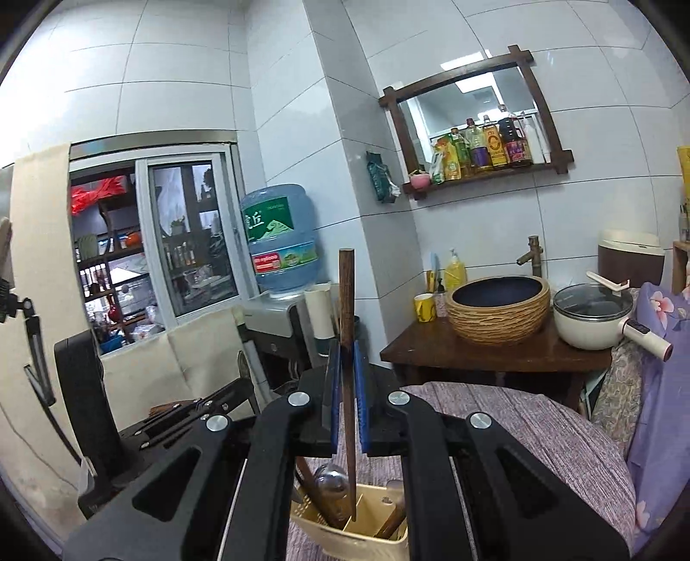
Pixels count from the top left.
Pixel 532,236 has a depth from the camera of 81.6 cm.
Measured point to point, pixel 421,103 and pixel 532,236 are 77.0 cm apart.
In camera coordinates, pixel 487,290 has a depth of 93.3 cm.
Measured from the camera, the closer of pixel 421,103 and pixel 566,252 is pixel 566,252.
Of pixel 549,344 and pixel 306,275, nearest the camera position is pixel 549,344.
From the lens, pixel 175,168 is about 90.2 cm away.
